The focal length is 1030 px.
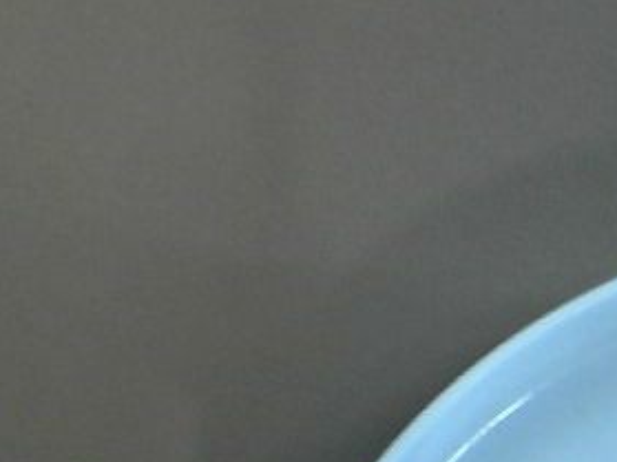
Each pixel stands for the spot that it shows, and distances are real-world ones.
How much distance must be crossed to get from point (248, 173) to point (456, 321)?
41 mm

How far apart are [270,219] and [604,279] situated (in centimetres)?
5.4

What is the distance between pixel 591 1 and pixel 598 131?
21 millimetres

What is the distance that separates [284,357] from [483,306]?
1.29 inches

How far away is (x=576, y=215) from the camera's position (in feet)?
0.566

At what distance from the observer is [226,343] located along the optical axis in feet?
0.542

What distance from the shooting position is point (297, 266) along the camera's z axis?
0.546 ft

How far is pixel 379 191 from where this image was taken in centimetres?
16.8

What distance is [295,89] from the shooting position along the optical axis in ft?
0.542

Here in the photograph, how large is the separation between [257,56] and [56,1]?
3.4cm

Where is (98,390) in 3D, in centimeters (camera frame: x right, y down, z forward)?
(-3.3, 2.5, 16.3)

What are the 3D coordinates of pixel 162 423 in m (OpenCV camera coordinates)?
(-0.023, 0.030, 0.164)

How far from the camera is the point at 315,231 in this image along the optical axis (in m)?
0.167

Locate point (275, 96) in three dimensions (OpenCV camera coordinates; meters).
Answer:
(-0.005, -0.022, 0.165)

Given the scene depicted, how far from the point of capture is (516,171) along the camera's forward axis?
0.561 ft

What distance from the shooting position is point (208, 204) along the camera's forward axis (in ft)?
0.538

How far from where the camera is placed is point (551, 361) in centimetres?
16.4

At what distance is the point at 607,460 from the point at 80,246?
8.8cm
